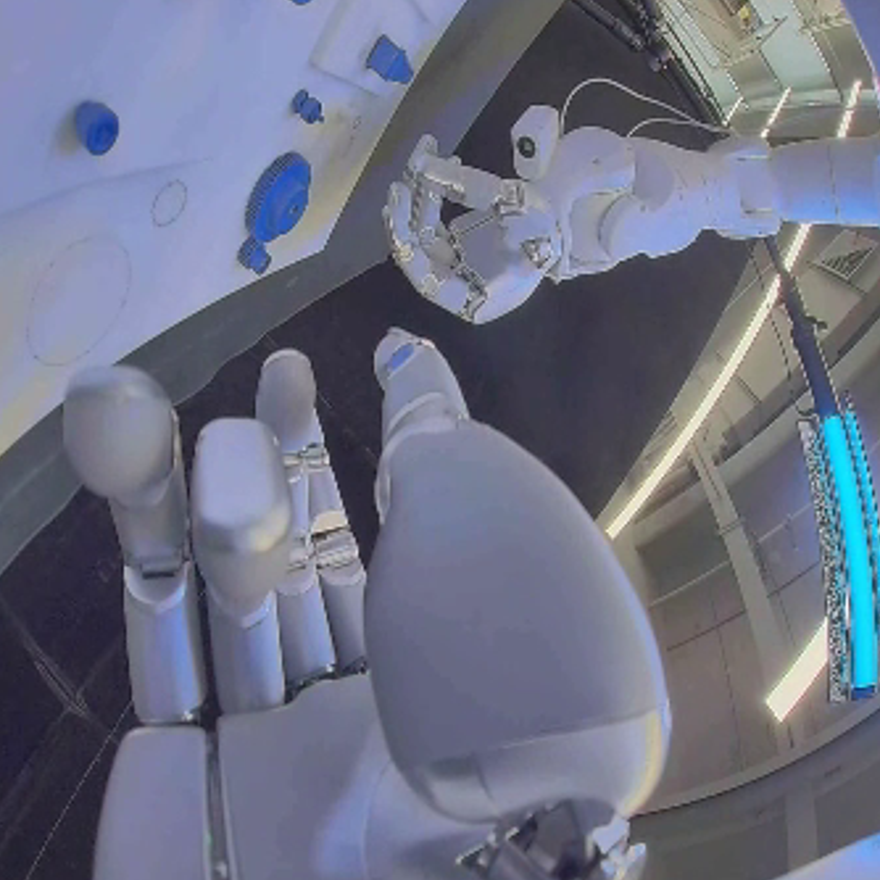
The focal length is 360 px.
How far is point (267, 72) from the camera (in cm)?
14.2
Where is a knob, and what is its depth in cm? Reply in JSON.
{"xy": [275, 196], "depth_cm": 21.9}
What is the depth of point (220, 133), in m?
0.147
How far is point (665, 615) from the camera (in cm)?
245.8
